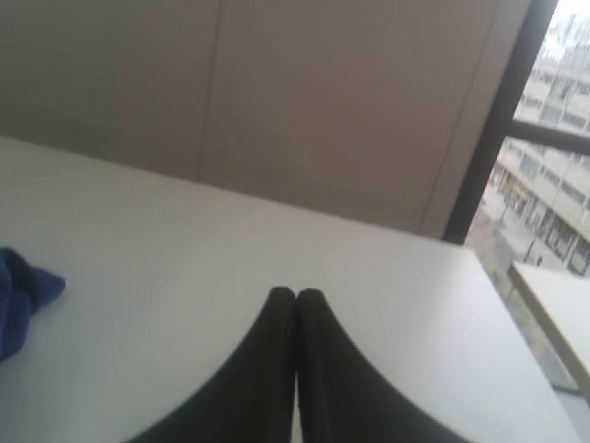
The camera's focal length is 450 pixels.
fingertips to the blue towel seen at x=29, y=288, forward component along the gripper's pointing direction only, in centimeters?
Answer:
26.1
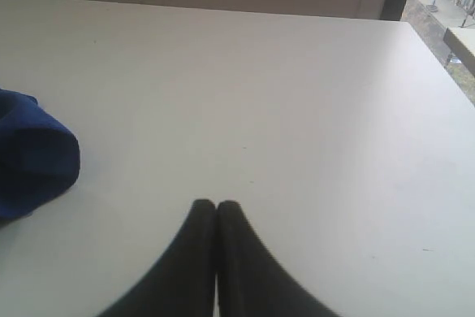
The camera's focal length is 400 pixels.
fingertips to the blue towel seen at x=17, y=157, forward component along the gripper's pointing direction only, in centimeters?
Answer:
20.1
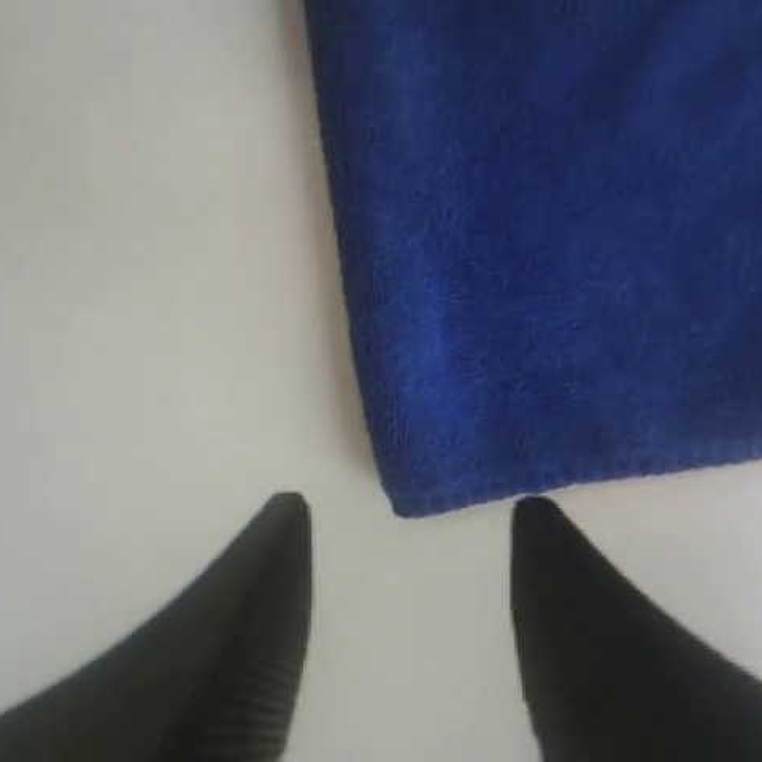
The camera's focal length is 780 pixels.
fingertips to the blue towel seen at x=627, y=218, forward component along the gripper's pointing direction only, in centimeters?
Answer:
9.0
